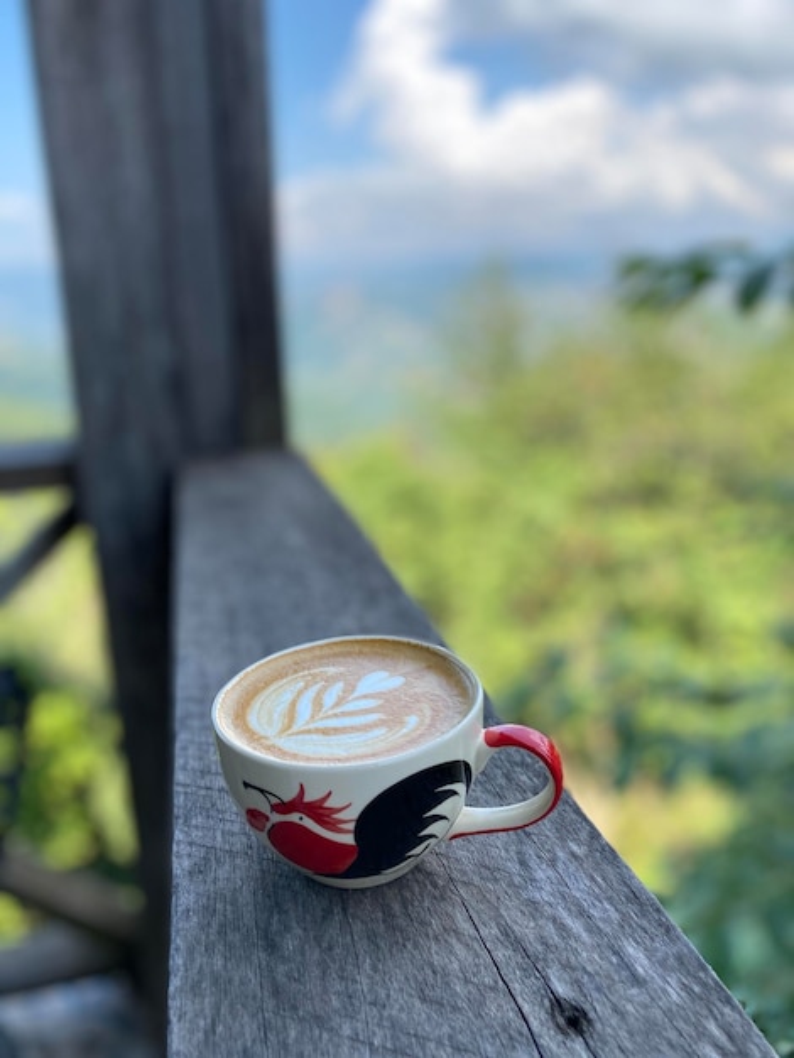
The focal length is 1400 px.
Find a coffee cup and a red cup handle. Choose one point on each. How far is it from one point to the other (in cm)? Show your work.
Coffee cup: at (365, 754), depth ≈ 48.3 cm
Red cup handle: at (519, 808), depth ≈ 50.9 cm
Gap in the image plane ≈ 6.0 cm
Depth gap = 50.9 - 48.3 = 2.6 cm
Distance = √(gap in the image plane² + depth gap²) = √(6.0² + 2.6²) = 6.5 cm
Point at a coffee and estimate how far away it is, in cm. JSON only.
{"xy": [345, 702], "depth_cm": 51.7}
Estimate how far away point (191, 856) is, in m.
0.528
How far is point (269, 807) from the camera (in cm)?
48.3
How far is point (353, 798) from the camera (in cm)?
47.3
